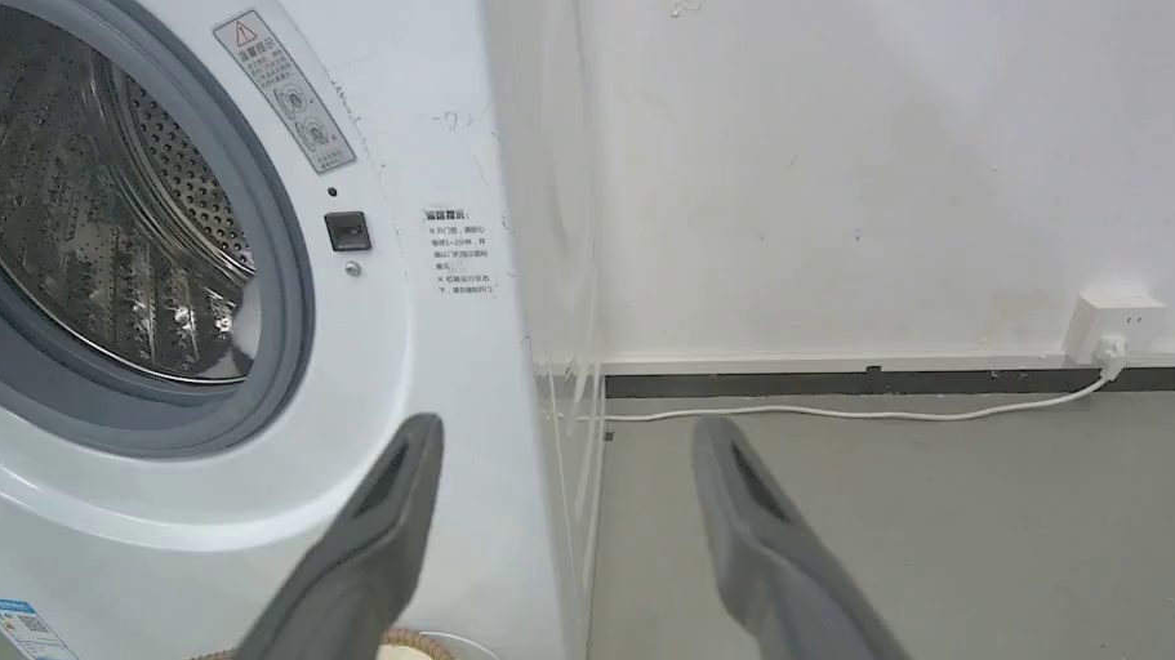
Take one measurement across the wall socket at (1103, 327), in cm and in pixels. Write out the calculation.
Actual size ~ 11.3 cm
Edge pixels: (1069, 325), (1159, 332)
Apparent size = sqrt((1159 - 1069)**2 + (332 - 325)**2) = 90 px
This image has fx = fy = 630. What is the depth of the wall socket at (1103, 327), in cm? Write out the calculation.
Distance from the camera = focal length * actual size / apparent size = 630 * 11.3 / 90 = 79.1 cm
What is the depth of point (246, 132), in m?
0.332
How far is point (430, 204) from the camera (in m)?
0.317
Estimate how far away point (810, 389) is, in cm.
93.5
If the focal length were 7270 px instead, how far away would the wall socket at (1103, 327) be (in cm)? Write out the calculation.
Distance from the camera = focal length * actual size / apparent size = 7270 * 11.3 / 90 = 912.8 cm
